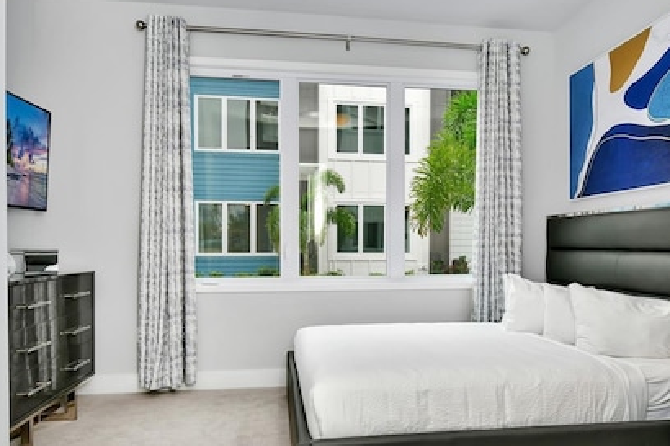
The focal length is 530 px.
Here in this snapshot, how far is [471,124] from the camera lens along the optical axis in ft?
14.3

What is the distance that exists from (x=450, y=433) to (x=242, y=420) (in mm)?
1611

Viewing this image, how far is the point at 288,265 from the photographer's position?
4.17m

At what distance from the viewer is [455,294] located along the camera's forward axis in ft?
13.9

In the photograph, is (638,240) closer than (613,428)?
No

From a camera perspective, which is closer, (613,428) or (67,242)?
(613,428)

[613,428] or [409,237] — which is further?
[409,237]

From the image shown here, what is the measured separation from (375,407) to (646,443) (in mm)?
1186

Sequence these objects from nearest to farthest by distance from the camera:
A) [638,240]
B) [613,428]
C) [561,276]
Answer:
[613,428] < [638,240] < [561,276]

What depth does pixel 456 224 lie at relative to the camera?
436 centimetres

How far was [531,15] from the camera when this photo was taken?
4073mm

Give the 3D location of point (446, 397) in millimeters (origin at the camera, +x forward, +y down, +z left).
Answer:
(2157, 724, -463)

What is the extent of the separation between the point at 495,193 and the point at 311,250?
1.52 meters

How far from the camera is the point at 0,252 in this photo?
2223 millimetres

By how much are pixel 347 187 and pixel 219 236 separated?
3.50 ft

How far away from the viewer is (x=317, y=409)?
2.09m

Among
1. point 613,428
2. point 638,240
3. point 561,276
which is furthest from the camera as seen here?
point 561,276

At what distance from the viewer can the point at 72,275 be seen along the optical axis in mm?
3386

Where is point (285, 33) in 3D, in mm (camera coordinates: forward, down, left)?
(4057, -1407, 367)

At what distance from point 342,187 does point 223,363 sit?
5.40 feet

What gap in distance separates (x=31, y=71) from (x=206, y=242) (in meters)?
1.68

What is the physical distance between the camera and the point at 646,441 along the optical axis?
2.19 meters

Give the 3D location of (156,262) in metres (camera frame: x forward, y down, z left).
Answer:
(3.84, 0.28, 1.27)
